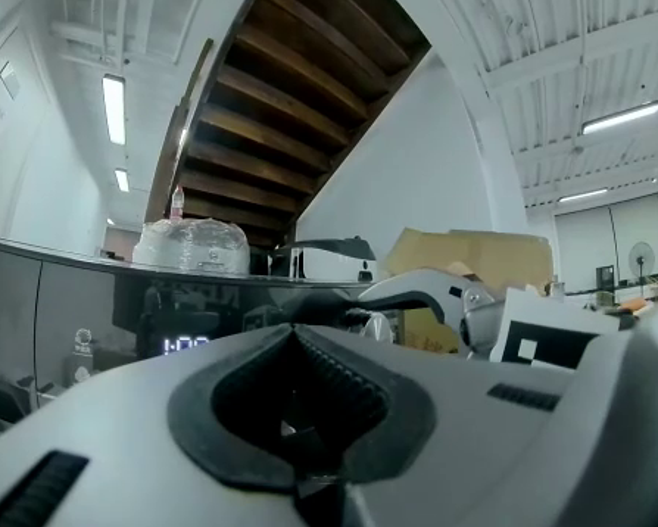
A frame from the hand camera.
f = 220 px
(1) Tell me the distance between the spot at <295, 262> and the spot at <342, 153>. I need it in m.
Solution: 1.041 m.
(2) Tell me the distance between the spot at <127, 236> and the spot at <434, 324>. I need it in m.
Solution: 5.312 m.
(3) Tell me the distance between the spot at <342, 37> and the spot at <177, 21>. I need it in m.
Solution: 1.182 m.
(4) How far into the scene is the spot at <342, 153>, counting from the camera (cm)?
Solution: 172.9 cm.
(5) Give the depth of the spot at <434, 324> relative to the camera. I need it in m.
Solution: 0.716 m.
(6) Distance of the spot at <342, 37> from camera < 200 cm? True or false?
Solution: True.
